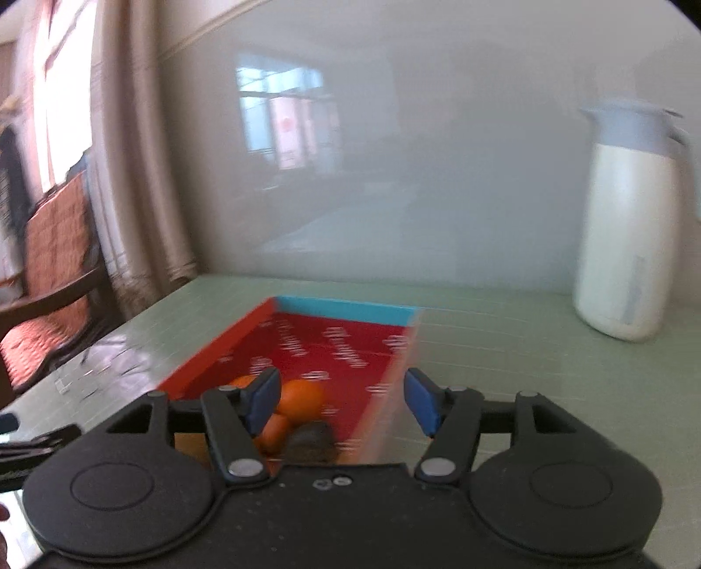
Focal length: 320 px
**distance from camera to pixel <119, 161>? (Unit: mm) Just the number.**
532

**How far away from the viewer does pixel <581, 147> sit? (Unit: mm) Just the number.**
316

**In this picture, how far from the camera is pixel <170, 88>? (Unit: mm) Just the number.**
555

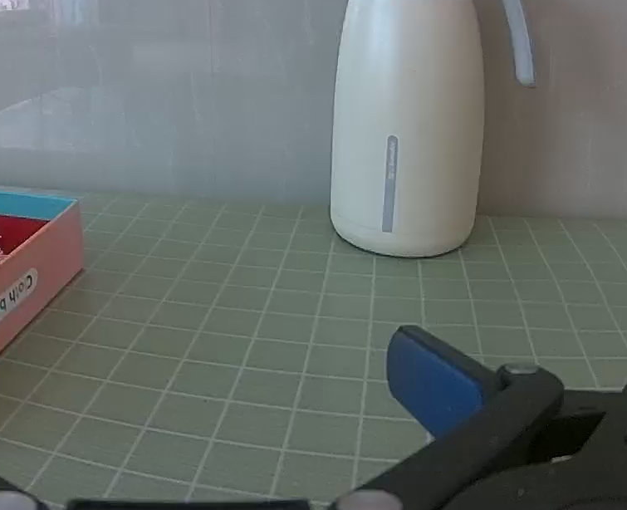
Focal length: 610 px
**distance from camera to pixel <90, 123>? (Unit: mm) Just the number.**
645

**How far away from the viewer does pixel <575, 89> sit? (Unit: mm) Just the number.**
566

**In this picture, how far from the camera is pixel <199, 473>? (Unit: mm) Just the number.**
292

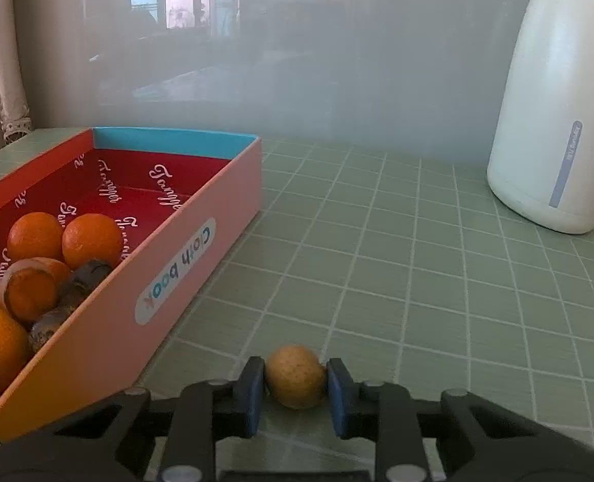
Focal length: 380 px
**distance from camera to pixel <441, 65>? (Unit: mm) Just the number.**
369

**How far away from the viewer does pixel <518, 149> sit? (Unit: mm) Just the number.**
288

**In this picture, how far from the camera is pixel <207, 409>? (Unit: mm) Just the number.**
78

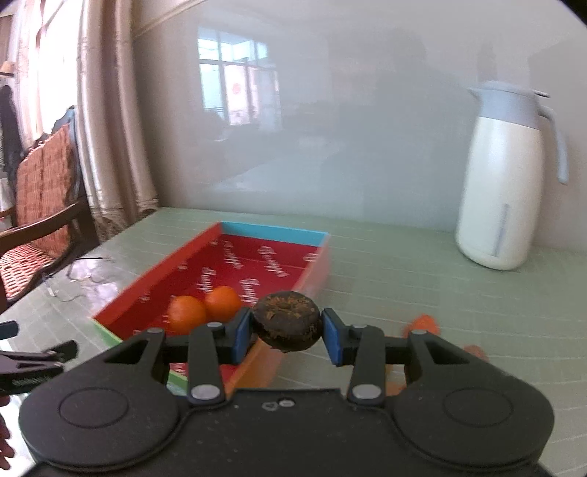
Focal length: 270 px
**distance from camera to pixel <237, 86>? (Unit: mm) Just the number.**
500

**How far away from the viewer does pixel <148, 240> sit? (Unit: mm) Just the number.**
505

**In this picture, how far from the camera is pixel <147, 212>? (Unit: mm) Just the number.**
693

